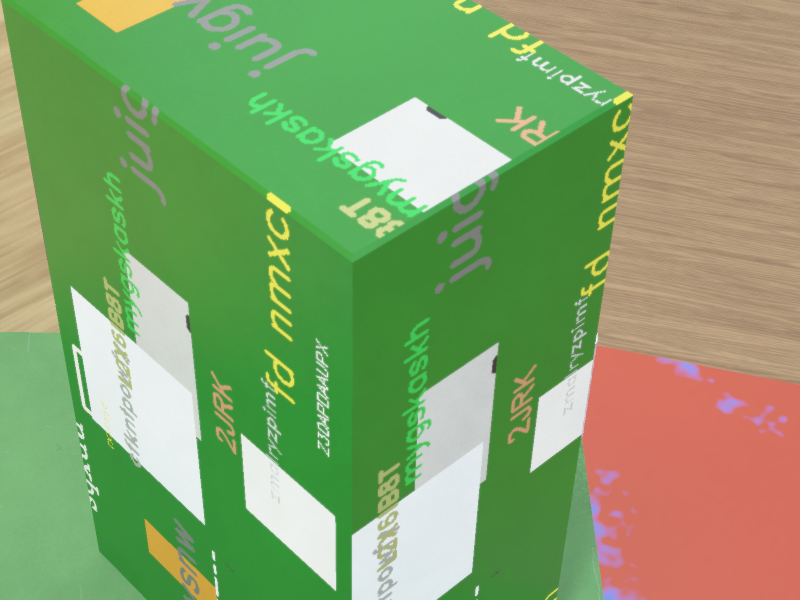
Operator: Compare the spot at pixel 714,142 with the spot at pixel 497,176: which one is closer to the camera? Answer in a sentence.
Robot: Of the spot at pixel 714,142 and the spot at pixel 497,176, the camera is closer to the spot at pixel 497,176.
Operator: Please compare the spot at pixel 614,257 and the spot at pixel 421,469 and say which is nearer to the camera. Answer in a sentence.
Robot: Of the two, the spot at pixel 614,257 and the spot at pixel 421,469, the one nearest the camera is the spot at pixel 421,469.
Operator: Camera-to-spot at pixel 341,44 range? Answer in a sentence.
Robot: The camera sees the spot at pixel 341,44 at a depth of 0.278 meters.
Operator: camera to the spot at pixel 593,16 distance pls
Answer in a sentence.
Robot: The camera is separated from the spot at pixel 593,16 by 2.312 meters.
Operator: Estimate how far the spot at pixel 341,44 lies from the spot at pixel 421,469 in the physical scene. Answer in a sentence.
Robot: Between the spot at pixel 421,469 and the spot at pixel 341,44, the distance is 0.079 meters.
